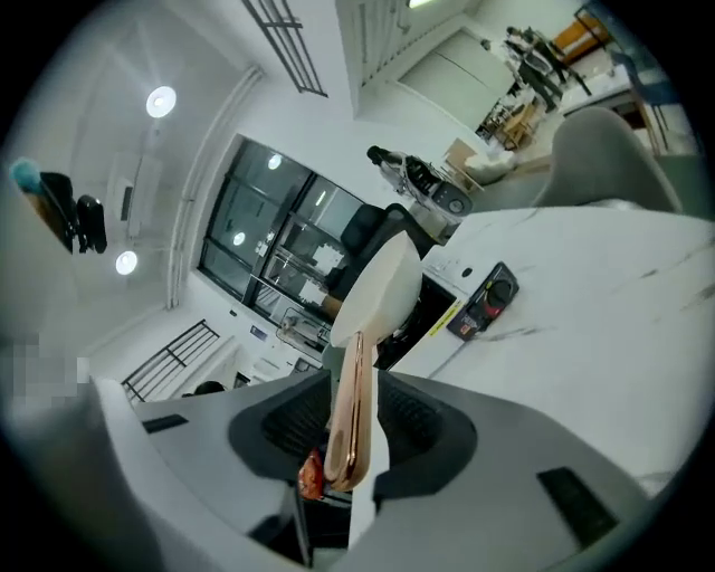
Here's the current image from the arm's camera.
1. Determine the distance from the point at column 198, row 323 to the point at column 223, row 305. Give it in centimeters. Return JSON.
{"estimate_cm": 111.9}
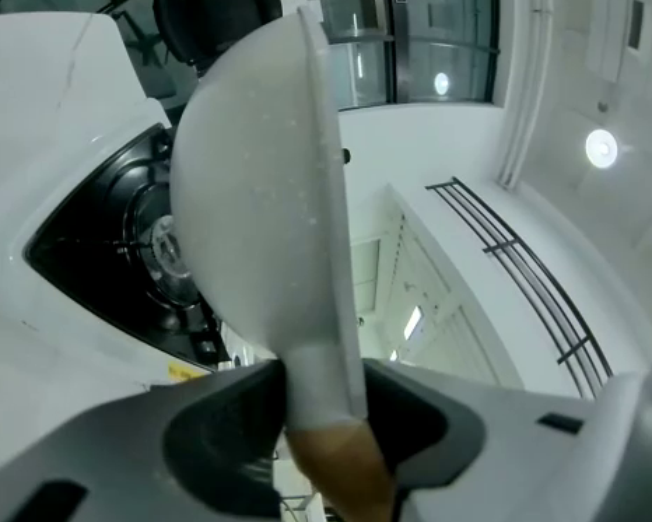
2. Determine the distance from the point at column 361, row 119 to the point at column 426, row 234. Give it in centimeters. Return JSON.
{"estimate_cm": 166.7}
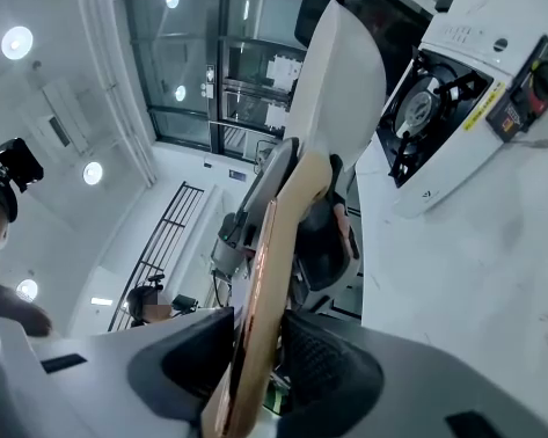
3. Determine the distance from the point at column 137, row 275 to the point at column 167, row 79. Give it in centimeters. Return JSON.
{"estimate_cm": 443.2}
